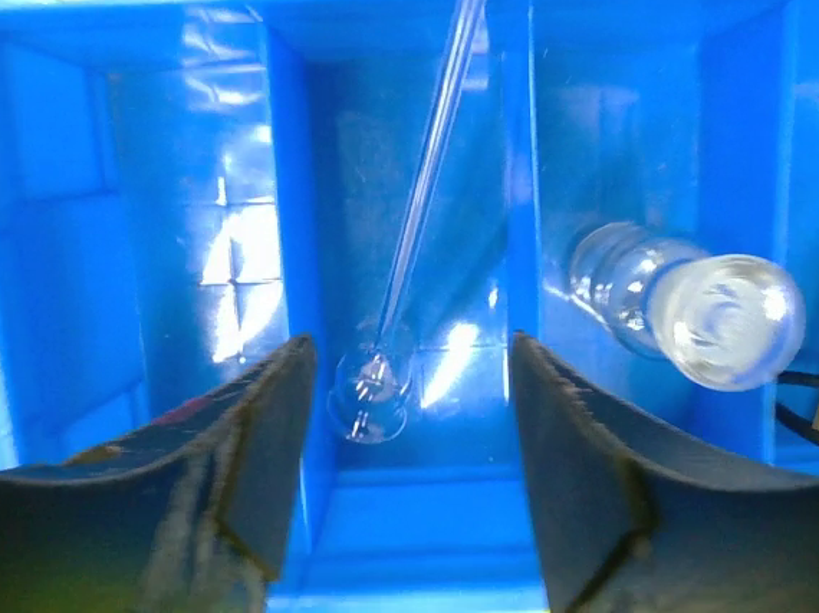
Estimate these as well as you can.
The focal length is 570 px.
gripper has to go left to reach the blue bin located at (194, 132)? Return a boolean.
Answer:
True
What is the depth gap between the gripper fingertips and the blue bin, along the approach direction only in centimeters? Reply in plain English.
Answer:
About 11.2 cm, forward only.
